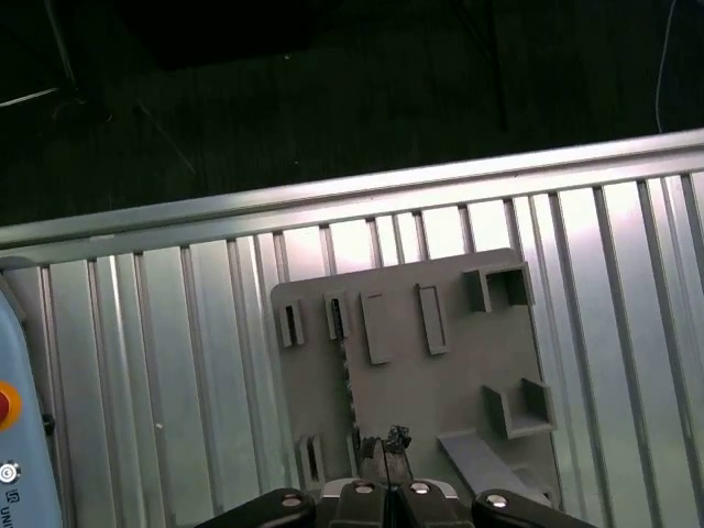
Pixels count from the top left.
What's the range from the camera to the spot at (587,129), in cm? 122.3 cm
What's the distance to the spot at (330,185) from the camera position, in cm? 37.1 cm
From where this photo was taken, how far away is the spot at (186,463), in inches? 14.0 in
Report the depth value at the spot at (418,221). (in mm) 374 mm
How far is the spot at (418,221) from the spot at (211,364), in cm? 21.1 cm
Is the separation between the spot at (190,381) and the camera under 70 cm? yep
